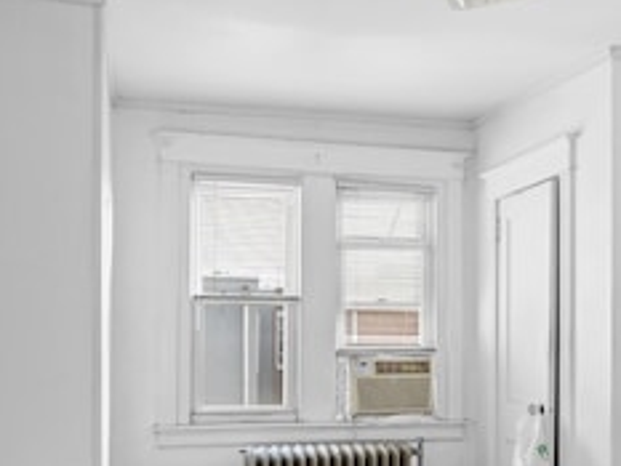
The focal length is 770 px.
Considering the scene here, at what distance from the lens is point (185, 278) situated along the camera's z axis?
173 inches

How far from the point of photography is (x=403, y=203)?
4857 millimetres

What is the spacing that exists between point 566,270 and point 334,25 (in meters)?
1.68

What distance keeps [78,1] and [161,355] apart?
201cm

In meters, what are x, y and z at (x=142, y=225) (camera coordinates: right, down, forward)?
(-0.94, -0.03, 4.35)

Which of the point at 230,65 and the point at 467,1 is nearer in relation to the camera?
the point at 467,1

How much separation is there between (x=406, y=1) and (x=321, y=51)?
63 cm

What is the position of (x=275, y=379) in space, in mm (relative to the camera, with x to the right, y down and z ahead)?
(-209, 894, 4563)

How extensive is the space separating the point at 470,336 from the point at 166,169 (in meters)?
2.10

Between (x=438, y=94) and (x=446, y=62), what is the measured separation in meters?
0.50

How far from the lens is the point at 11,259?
2879mm

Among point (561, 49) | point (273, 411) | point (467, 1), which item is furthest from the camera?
point (273, 411)

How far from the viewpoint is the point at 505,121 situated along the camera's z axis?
454 centimetres

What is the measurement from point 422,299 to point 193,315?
144 cm

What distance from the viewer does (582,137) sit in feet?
12.6

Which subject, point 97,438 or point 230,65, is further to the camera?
point 230,65

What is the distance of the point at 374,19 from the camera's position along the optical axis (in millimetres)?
3321

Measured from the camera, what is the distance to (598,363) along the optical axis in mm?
3573

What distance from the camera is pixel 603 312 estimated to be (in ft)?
11.7

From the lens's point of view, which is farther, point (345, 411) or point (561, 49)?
point (345, 411)

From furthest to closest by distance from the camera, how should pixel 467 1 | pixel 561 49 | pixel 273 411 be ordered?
pixel 273 411 → pixel 561 49 → pixel 467 1

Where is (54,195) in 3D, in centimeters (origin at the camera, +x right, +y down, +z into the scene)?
(-96, -13, 293)

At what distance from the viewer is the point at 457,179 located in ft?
15.9
